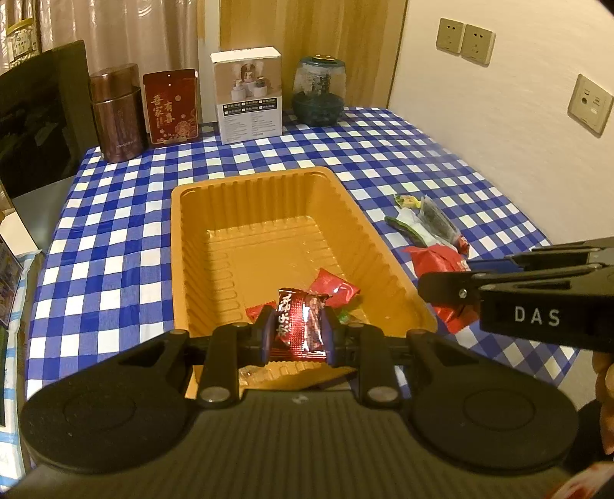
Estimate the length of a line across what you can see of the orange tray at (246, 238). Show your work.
Physical size ≈ 22.3 cm
Opposite edges: (171, 251), (390, 251)
Size in the image = 390 - 171 = 219 px
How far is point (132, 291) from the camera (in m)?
0.295
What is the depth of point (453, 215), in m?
0.443
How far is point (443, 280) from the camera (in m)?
0.147
